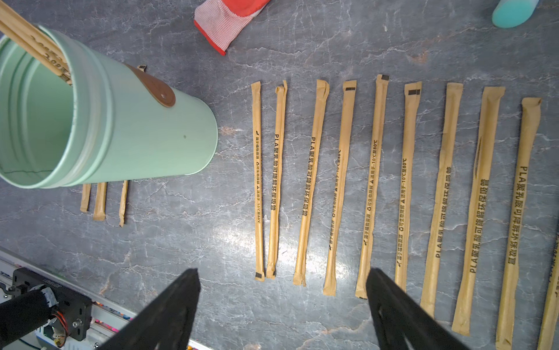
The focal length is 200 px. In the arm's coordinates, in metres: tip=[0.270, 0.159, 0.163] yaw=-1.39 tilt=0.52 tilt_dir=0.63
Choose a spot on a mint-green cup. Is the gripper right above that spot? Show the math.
Mint-green cup: pixel (92, 131)
Going straight down, the gripper lands at: (310, 214)
Error right in the picture ≈ -0.131 m
Error up in the picture ≈ 0.074 m
Picture right, in the arm's axes = (cos(yaw), sin(yaw)) = (cos(-1.39), sin(-1.39)) = (0.180, -0.984)
Picture up, in the arm's axes = (-sin(yaw), cos(yaw)) = (0.984, 0.180)
Move = error right × picture right + error up × picture up = -0.131 × (0.180, -0.984) + 0.074 × (0.984, 0.180) = (0.049, 0.142) m
Target = tip + move = (0.270, 0.159) + (0.049, 0.142) = (0.319, 0.301) m
Distance to move = √(0.049² + 0.142²) = 0.150 m
Lined up (within 0.02 m)? 0.150 ≥ 0.02, so no
